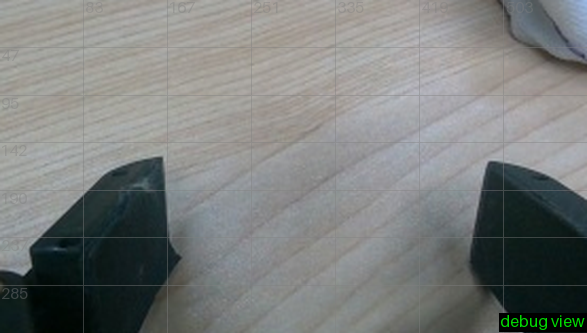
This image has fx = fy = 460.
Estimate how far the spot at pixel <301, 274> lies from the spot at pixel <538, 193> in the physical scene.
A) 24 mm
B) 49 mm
B) 49 mm

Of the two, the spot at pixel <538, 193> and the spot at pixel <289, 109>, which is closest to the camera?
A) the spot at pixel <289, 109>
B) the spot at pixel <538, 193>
B) the spot at pixel <538, 193>

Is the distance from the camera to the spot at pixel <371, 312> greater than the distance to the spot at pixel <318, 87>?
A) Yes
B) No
B) No

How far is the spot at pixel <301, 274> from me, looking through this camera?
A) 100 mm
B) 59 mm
A) 100 mm

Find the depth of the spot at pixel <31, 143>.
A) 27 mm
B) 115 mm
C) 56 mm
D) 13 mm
B) 115 mm

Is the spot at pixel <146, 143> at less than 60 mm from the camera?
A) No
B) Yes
A) No

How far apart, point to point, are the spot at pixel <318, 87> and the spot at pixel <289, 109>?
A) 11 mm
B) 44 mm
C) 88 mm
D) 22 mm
A) 11 mm

